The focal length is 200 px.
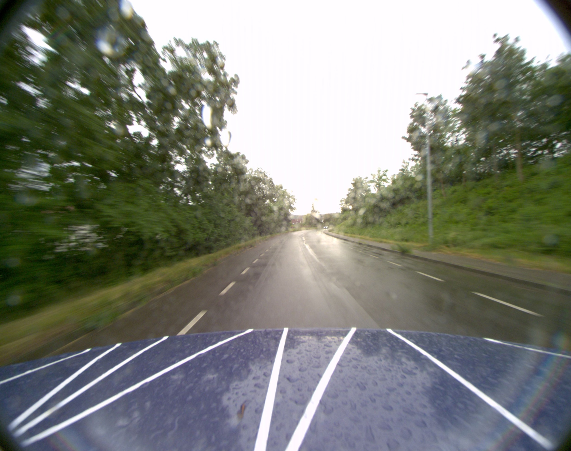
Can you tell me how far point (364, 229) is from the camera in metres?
27.1

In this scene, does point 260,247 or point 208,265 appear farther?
point 260,247

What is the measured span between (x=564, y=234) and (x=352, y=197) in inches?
1197

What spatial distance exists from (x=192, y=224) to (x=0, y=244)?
5661 mm

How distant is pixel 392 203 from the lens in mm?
23937

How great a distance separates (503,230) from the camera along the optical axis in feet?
27.9

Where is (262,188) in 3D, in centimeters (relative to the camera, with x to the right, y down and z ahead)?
(-305, -497, 2522)

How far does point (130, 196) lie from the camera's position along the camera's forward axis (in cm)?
627

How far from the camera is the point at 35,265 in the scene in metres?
3.69

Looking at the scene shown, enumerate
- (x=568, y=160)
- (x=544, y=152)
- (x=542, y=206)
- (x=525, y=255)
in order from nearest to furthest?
(x=525, y=255) < (x=542, y=206) < (x=568, y=160) < (x=544, y=152)

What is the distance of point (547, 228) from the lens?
23.2 feet

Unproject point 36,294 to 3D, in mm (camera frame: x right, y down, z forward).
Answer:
(-4428, 1184, 3551)

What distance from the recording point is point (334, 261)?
9.33 meters

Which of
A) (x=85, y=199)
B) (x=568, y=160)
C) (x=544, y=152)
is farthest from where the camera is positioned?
(x=544, y=152)

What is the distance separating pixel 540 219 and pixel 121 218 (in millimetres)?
14079

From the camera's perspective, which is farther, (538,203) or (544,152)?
(544,152)

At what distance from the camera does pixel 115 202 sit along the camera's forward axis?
5.33 m

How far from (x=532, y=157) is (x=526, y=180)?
1004 centimetres

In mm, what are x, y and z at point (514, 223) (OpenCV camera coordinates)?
(10264, -194, 9029)

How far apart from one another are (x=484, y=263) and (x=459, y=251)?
181 cm

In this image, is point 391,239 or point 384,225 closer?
point 391,239

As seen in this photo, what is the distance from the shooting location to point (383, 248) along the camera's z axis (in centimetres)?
1285

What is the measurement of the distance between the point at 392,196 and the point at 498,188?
10.2 meters
